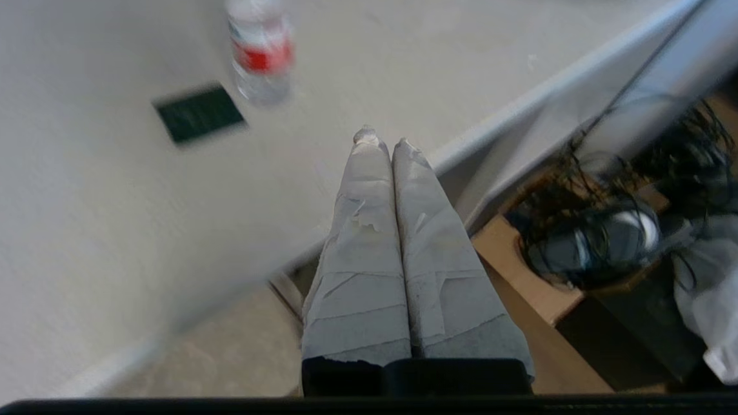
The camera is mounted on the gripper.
Side to side, the width of the flat dark green sachet at pixel (199, 113) is about 84 mm.
